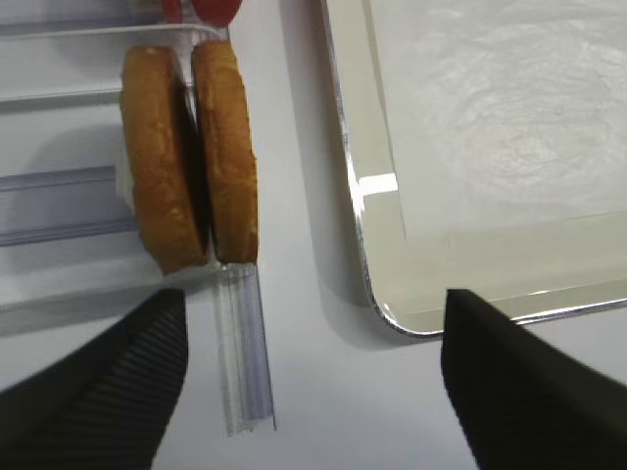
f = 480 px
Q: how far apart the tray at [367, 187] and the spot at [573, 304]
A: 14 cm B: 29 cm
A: A
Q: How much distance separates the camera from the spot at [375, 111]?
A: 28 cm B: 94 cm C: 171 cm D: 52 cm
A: A
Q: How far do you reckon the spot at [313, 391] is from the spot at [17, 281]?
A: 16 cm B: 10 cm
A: A
